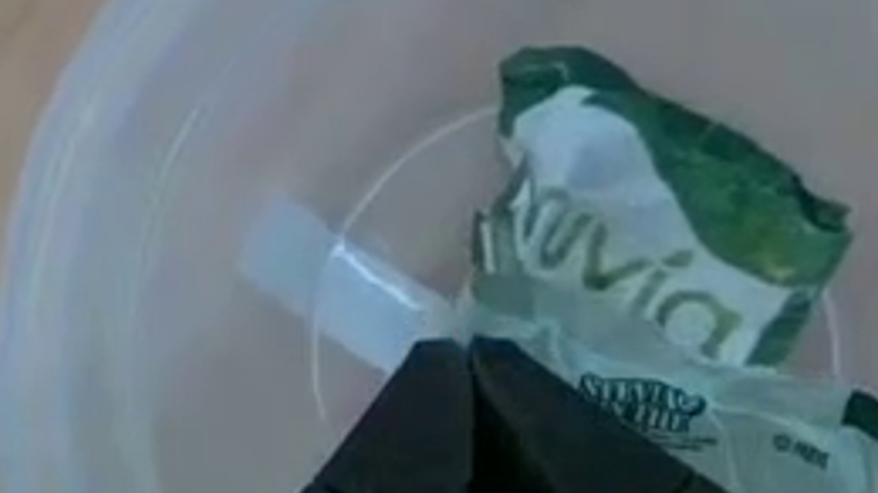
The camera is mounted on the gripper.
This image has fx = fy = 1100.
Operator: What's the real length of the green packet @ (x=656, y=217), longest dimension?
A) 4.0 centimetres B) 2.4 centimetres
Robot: A)
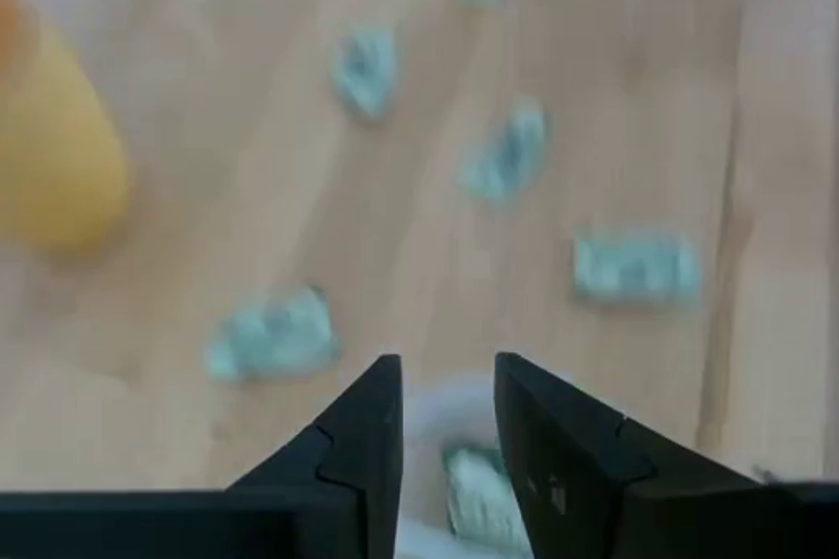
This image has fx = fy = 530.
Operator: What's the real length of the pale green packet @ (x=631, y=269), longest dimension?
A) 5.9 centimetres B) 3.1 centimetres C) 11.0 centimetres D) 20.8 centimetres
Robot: A)
